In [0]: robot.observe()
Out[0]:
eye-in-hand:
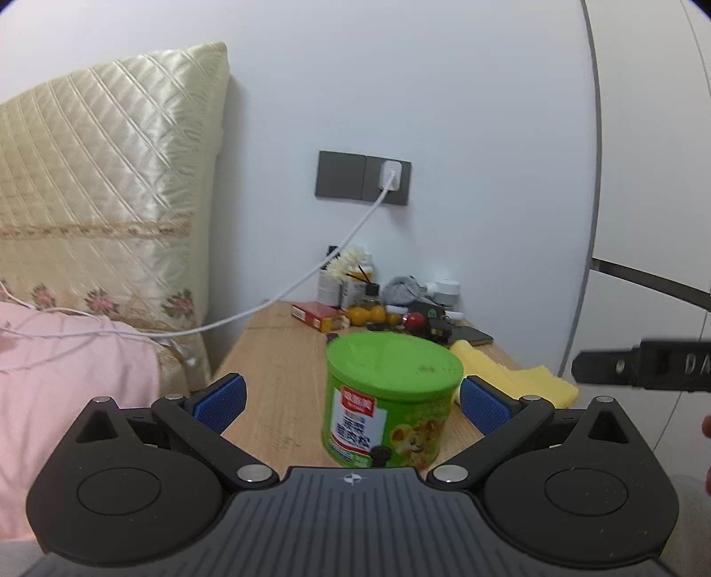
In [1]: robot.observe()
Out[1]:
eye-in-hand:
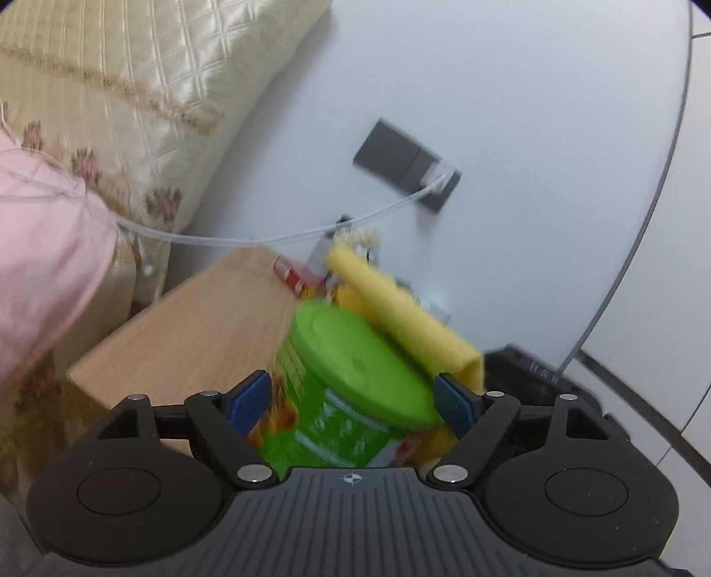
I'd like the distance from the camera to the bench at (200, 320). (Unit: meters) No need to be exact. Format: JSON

{"estimate_m": 0.24}

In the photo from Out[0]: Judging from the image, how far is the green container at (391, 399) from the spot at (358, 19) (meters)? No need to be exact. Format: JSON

{"estimate_m": 0.67}

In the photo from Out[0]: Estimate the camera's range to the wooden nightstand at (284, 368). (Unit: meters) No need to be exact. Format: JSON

{"estimate_m": 0.36}

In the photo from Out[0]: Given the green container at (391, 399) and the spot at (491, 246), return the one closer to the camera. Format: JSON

{"estimate": "green container at (391, 399)"}

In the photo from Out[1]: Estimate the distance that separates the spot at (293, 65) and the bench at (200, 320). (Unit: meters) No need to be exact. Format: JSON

{"estimate_m": 0.45}

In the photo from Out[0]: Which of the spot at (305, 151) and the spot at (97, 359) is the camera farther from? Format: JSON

{"estimate": "spot at (305, 151)"}

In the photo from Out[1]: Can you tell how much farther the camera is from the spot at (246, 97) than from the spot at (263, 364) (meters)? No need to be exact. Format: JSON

{"estimate_m": 0.15}

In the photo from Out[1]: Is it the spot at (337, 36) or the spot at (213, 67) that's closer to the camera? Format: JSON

{"estimate": "spot at (213, 67)"}

